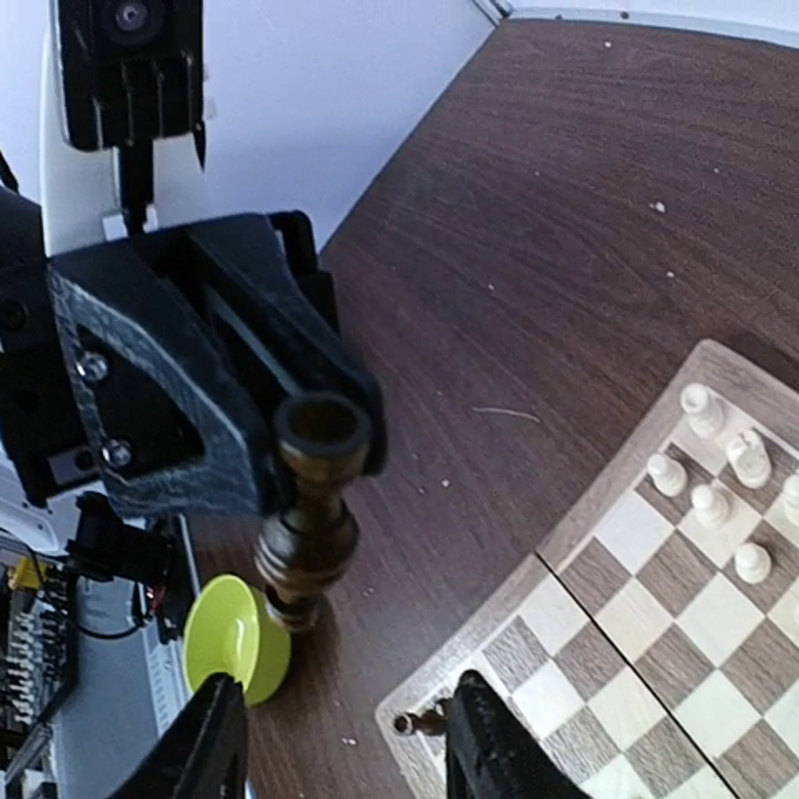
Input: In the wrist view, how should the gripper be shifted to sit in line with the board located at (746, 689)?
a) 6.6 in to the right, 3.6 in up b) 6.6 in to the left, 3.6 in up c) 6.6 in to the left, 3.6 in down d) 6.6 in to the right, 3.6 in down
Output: d)
